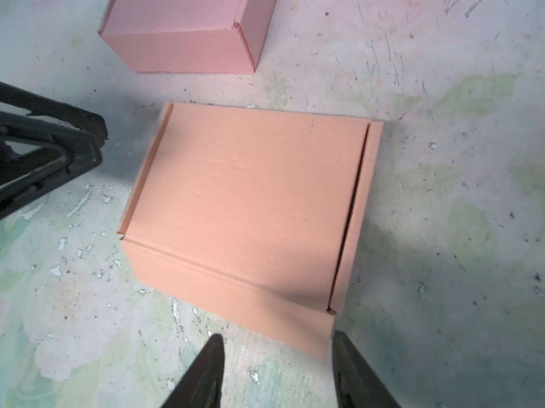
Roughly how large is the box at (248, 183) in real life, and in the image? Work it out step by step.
True size ≈ 13.0 cm
Edges: (220, 315), (265, 110)
Size in the image = √((265 − 220)² + (315 − 110)²) = 210 px
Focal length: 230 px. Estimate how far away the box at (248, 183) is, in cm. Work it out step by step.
Depth = focal length × true size ÷ size in the image = 230 × 13.0 ÷ 210 = 14.2 cm
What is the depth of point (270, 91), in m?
0.203
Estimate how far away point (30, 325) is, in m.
0.222
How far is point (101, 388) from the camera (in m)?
0.187
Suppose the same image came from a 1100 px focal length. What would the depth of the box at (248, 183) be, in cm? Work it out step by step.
Depth = focal length × true size ÷ size in the image = 1100 × 13.0 ÷ 210 = 68.1 cm
